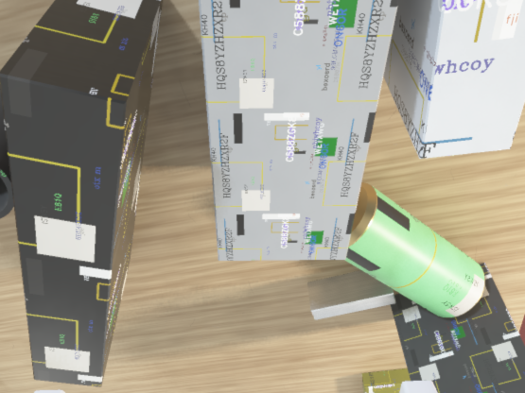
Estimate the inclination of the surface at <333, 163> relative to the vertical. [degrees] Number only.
90
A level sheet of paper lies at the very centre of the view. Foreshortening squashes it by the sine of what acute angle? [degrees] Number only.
50
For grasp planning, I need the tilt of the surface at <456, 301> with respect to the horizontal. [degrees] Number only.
10
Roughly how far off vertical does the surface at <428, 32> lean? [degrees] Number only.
0
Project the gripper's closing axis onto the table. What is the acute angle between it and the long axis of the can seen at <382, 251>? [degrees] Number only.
41
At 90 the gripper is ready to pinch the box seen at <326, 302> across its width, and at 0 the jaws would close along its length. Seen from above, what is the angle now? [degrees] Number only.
17
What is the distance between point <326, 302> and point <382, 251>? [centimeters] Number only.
10
